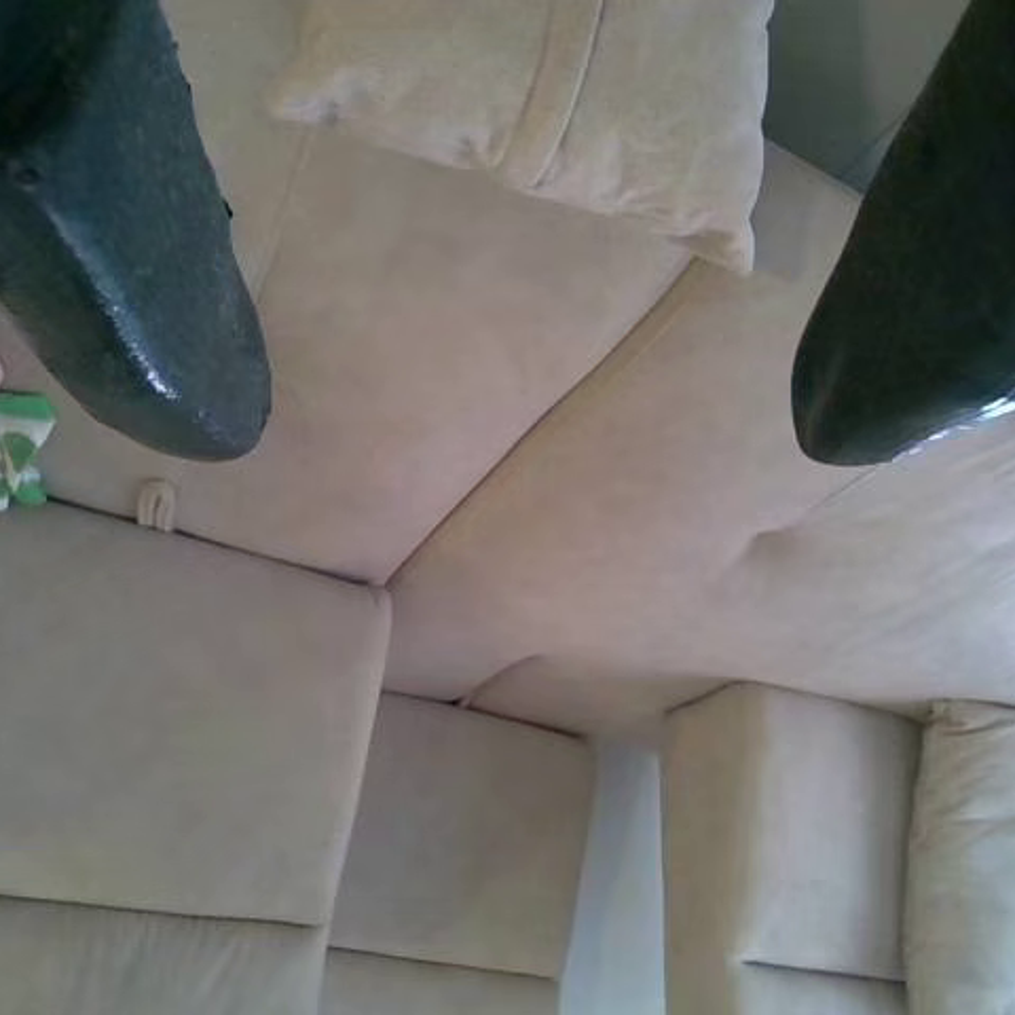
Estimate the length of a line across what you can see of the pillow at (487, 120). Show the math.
True size ≈ 24.7 cm
Edges: (271, 108), (760, 136)
Apparent size = √((760 − 271)² + (136 − 108)²) = 490 px
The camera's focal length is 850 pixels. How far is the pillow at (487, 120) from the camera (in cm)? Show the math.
Depth = focal length × true size ÷ apparent size = 850 × 24.7 ÷ 490 = 42.8 cm
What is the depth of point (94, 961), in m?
0.845
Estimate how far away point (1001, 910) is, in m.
1.139
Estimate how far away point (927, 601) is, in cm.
97.5
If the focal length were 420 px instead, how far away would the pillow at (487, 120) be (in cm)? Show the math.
Depth = focal length × true size ÷ apparent size = 420 × 24.7 ÷ 490 = 21.2 cm
